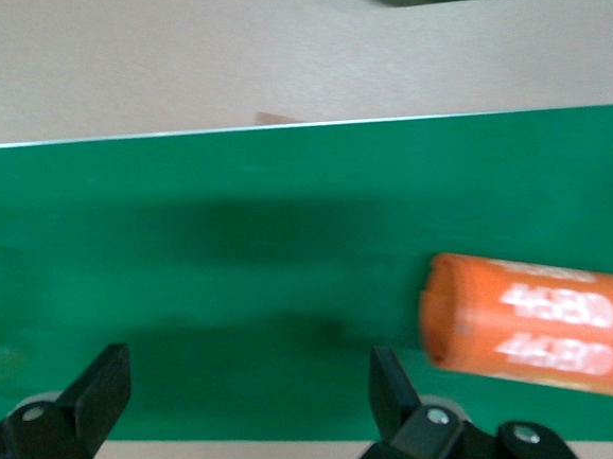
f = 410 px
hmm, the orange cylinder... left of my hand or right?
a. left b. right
b
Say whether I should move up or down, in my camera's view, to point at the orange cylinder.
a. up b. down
a
